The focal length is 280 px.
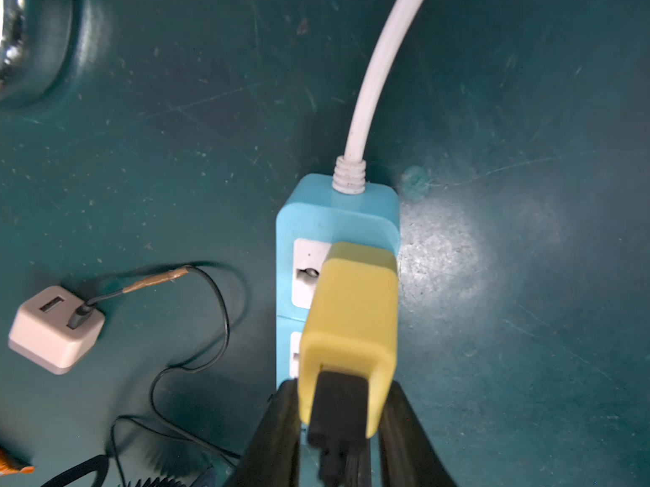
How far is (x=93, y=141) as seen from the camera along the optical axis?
149 millimetres

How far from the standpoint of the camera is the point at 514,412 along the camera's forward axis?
18.4cm

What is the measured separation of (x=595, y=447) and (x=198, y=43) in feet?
1.04

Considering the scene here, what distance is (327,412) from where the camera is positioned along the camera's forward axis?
0.07 meters

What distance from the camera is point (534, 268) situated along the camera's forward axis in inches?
5.36

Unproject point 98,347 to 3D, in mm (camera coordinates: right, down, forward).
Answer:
(-182, 78, 232)

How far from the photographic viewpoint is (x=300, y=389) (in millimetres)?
79

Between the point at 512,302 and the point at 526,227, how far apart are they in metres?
0.04

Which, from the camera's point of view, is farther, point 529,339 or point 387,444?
point 529,339

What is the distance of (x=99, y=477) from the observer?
316mm

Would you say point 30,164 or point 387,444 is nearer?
point 387,444

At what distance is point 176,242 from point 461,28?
169 mm

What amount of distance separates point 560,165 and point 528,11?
0.181 ft

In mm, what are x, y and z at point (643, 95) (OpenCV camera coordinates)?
(115, -50, 99)

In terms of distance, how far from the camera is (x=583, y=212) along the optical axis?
121mm

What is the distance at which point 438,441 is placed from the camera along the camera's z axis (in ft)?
0.69

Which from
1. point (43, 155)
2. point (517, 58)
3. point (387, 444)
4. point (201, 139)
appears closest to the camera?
point (387, 444)

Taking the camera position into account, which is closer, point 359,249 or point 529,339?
point 359,249

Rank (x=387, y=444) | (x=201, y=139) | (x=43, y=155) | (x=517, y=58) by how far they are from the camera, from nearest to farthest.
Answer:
(x=387, y=444), (x=517, y=58), (x=201, y=139), (x=43, y=155)

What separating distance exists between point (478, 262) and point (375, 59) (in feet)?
0.33

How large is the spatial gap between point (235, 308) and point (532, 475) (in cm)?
24.7

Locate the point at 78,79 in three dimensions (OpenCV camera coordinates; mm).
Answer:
(-117, -73, 135)

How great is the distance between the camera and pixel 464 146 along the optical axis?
117 mm
